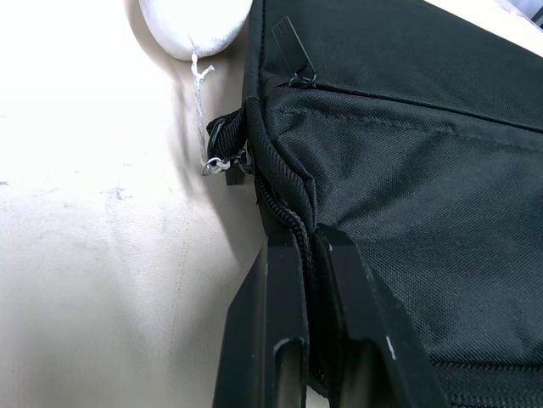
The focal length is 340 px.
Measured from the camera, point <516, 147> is 14.5 centimeters away.
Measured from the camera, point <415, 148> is 12.6 centimeters away.
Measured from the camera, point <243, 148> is 10.6 centimeters away.
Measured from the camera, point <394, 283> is 9.9 centimeters away.
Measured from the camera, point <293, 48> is 13.4 centimeters away.
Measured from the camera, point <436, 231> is 11.5 centimeters away.
